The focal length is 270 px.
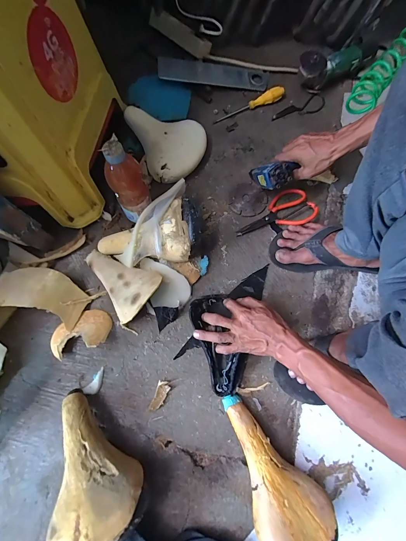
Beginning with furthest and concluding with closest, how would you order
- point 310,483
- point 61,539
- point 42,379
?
point 42,379, point 310,483, point 61,539

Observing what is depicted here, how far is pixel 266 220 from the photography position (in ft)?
2.093

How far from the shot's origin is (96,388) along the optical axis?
0.526 meters

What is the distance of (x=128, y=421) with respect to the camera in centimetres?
52.0

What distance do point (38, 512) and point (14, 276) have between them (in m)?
0.425

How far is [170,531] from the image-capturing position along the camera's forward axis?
0.468m

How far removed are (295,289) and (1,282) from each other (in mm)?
612

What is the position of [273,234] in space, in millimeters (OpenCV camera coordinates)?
(171, -88, 646)

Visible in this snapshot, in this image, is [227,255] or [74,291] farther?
[227,255]

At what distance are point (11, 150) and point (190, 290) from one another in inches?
15.75

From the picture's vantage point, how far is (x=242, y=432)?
1.599 feet

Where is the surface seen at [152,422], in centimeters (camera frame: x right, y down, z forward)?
(-10.0, 29.9, 52.3)

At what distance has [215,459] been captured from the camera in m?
0.513

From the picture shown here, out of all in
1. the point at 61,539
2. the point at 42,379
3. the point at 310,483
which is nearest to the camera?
the point at 61,539

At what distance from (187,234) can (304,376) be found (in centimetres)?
33.0

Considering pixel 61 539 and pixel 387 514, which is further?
pixel 387 514

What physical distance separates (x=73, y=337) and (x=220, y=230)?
39.5 cm

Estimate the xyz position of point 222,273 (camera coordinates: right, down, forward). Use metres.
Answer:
(0.045, 0.006, 0.612)

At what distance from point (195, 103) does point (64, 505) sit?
909 mm

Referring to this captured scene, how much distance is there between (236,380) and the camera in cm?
53.4

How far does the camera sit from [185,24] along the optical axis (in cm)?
77.8

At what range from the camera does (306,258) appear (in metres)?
0.595

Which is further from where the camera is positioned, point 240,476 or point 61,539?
point 240,476
